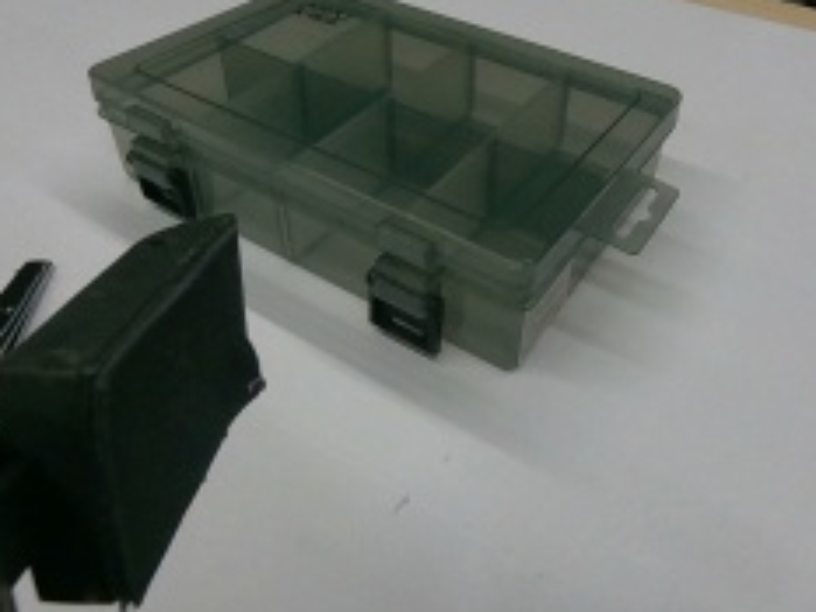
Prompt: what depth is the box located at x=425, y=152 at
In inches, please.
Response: 12.1 inches

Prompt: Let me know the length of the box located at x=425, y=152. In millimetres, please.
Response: 212 millimetres

